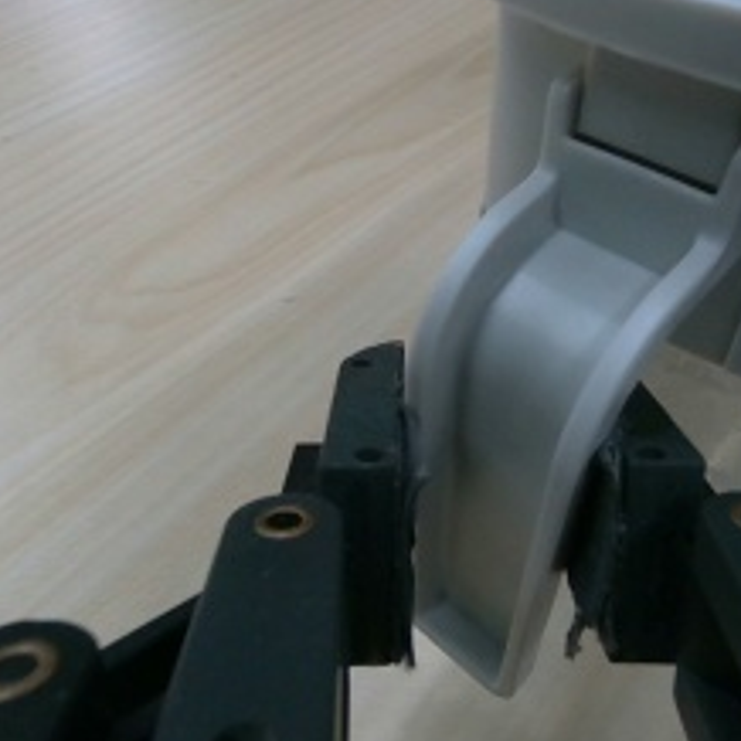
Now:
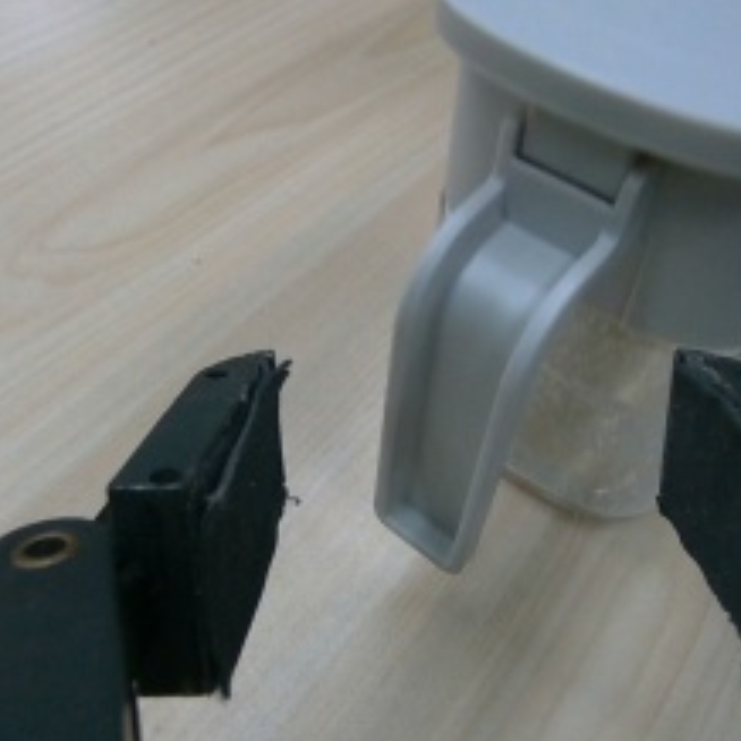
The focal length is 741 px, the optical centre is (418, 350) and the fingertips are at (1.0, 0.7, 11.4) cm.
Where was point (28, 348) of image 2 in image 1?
[106, 400]
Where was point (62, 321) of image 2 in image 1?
[142, 369]
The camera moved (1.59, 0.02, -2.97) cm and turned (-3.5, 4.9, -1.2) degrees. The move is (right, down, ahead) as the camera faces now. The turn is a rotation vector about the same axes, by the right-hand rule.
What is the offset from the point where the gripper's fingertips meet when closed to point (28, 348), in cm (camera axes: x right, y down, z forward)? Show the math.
Same point in image 1: (106, 400)
Lens distortion: small
Corrected for the turn = (106, 400) rotated by (3.5, -4.9, 1.2) degrees = (29, 348)
Shift in x = 29 - 28 = 1 px, too small to triangulate
Estimated depth ~ 20.3 cm
Right of the camera = (x - centre x) * depth / focal length = (28 - 418) * 20.3 / 741 = -10.7 cm
Down from the camera = (y - centre y) * depth / focal length = (348 - 350) * 20.3 / 741 = -0.1 cm
Offset = (right, down, depth) - fingertips = (-10.7, -0.1, 20.3) - (1.0, 0.7, 11.4) = (-11.7, -0.8, 8.9) cm
Would the fingertips close on that exact spot? no
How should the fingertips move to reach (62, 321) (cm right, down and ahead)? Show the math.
Same point in image 1: (142, 369)
Lens distortion: small
Corrected for the turn = (142, 369) rotated by (3.5, -4.9, 1.2) degrees = (67, 317)
Shift in x = 67 - 62 = 5 px, too small to triangulate
Estimated depth ~ 21.0 cm
Right of the camera = (x - centre x) * depth / focal length = (62 - 418) * 21.0 / 741 = -10.1 cm
Down from the camera = (y - centre y) * depth / focal length = (321 - 350) * 21.0 / 741 = -0.8 cm
Offset = (right, down, depth) - fingertips = (-10.1, -0.8, 21.0) - (1.0, 0.7, 11.4) = (-11.1, -1.5, 9.6) cm
Would the fingertips close on that exact spot? no
